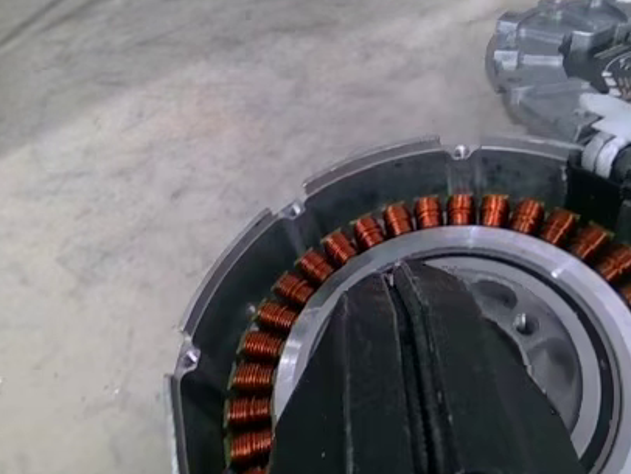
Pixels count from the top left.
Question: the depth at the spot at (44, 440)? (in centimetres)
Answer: About 12.6 centimetres from the camera.

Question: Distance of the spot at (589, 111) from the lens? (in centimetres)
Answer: 11.4 centimetres.

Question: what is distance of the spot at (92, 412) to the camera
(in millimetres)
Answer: I'd estimate 127 millimetres.

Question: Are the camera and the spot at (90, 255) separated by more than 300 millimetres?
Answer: No

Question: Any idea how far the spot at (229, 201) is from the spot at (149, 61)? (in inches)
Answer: Around 2.9 inches, point to point.

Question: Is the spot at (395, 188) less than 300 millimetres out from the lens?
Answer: Yes

